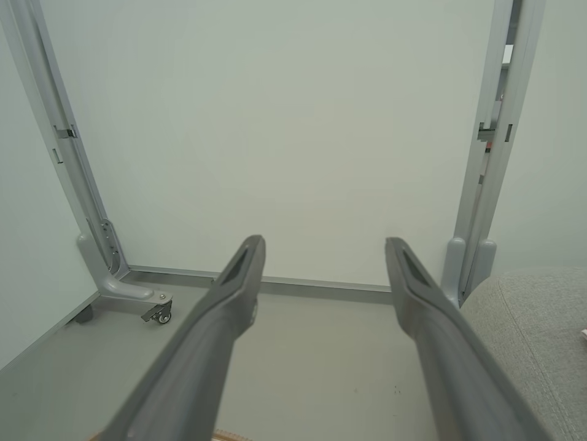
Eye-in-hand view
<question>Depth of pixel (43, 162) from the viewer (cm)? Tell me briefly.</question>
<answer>Relative to the camera, pixel (43, 162) sits at a depth of 65.8 centimeters.</answer>
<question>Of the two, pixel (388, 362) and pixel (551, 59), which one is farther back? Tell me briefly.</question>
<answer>Of the pair pixel (388, 362) and pixel (551, 59), the one farther out is pixel (388, 362).</answer>
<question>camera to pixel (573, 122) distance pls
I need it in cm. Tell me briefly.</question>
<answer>From where the picture was taken, pixel (573, 122) is about 50.1 centimeters away.</answer>
